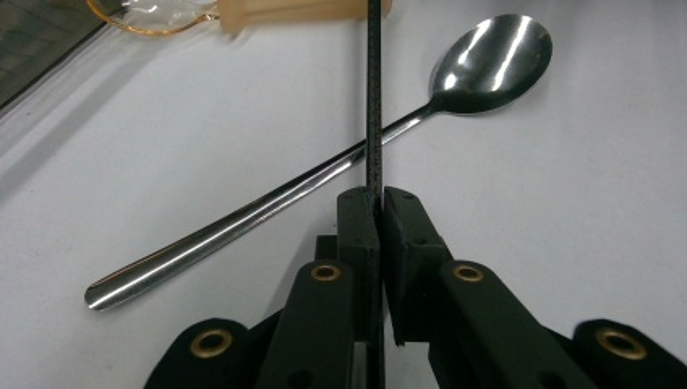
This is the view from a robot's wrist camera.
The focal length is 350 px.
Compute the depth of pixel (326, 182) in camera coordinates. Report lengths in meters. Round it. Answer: 0.12m
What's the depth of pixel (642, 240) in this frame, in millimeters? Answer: 117mm
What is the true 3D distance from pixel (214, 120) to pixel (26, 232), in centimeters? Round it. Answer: 7cm
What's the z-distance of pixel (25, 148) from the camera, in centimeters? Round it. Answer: 13cm
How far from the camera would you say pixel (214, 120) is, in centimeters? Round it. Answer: 14cm
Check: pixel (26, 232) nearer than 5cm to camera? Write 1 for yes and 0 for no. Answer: 0
